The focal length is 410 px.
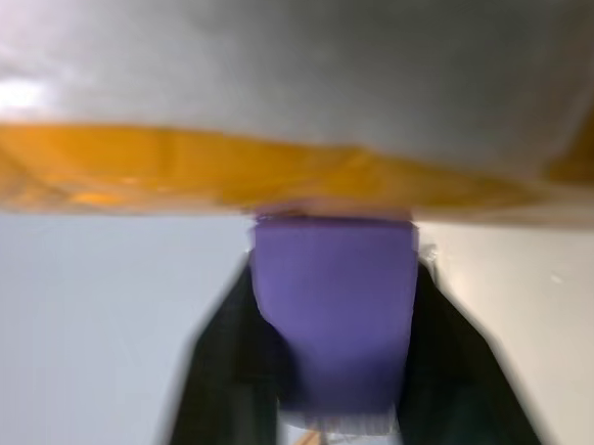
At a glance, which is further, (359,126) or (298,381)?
(298,381)

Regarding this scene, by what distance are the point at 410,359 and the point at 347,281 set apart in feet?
0.058

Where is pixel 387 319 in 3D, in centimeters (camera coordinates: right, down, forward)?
(1.5, 1.6, 6.6)

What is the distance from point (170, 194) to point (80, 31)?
27mm

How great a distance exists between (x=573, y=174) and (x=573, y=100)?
14mm

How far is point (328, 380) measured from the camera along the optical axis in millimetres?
69

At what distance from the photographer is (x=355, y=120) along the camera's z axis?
4.9 centimetres

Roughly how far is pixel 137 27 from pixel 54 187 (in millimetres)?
34

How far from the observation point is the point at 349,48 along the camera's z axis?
42 mm

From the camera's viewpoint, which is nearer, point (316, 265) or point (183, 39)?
point (183, 39)

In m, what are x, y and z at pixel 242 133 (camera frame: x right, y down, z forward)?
(-0.007, -0.011, 0.050)

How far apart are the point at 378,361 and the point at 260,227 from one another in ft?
0.098

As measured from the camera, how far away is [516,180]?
0.188ft

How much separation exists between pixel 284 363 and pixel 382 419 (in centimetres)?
2.0

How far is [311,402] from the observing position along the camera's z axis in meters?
0.071

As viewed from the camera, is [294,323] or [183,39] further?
[294,323]

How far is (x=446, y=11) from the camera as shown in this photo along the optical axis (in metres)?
0.039

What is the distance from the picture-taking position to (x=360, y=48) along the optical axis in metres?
0.042

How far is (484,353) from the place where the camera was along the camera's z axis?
0.063m

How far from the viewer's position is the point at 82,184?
0.060 metres

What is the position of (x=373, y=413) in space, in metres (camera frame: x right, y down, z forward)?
(0.013, 0.034, 0.071)
